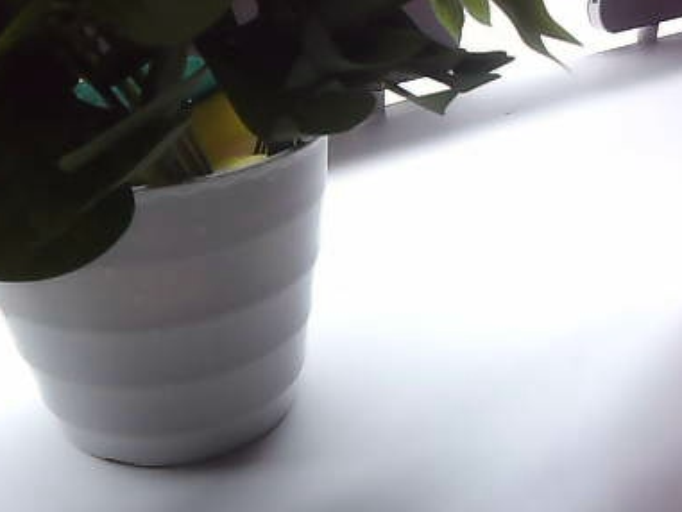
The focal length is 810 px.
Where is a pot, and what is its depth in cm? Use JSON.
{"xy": [161, 349], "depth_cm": 30.2}
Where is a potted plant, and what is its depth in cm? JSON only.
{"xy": [102, 92], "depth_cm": 22.3}
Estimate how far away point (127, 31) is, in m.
0.168
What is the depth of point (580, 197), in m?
0.567
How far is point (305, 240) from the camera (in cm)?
31.7
